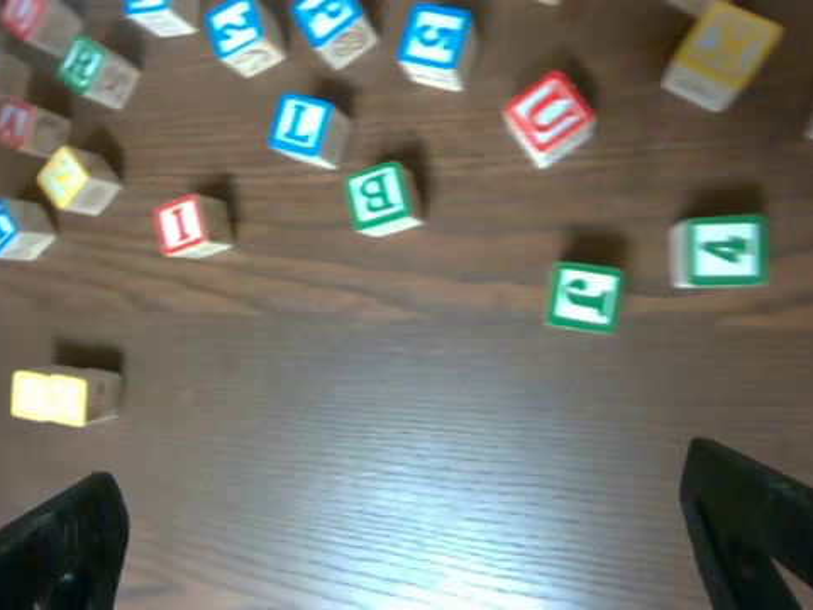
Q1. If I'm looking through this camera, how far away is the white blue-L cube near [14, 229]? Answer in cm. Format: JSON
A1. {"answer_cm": 35.6}

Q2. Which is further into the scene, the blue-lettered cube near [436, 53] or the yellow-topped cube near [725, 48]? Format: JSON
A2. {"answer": "blue-lettered cube"}

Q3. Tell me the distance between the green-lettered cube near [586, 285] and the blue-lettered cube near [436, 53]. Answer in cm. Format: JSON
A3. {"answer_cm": 13.5}

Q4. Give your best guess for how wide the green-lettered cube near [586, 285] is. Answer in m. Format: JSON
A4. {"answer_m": 0.030}

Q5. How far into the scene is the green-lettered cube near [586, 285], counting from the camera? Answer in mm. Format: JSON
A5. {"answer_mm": 250}

